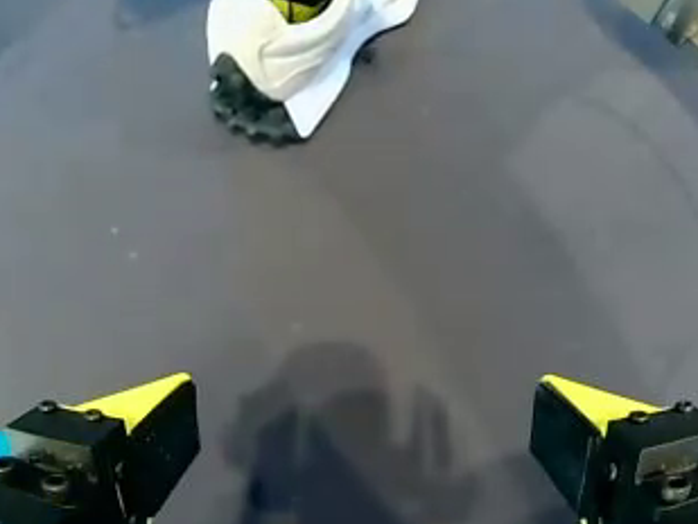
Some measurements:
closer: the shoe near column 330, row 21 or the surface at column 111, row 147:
The shoe near column 330, row 21
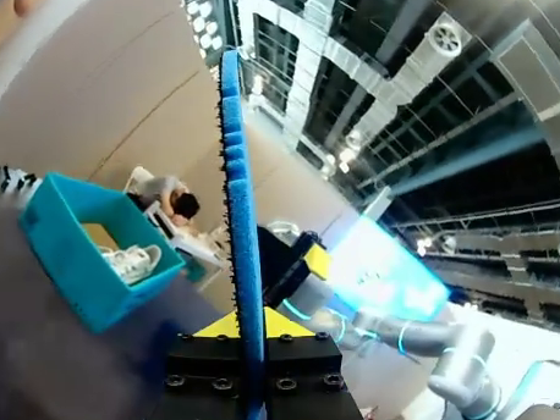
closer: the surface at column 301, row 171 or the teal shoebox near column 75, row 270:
The teal shoebox near column 75, row 270
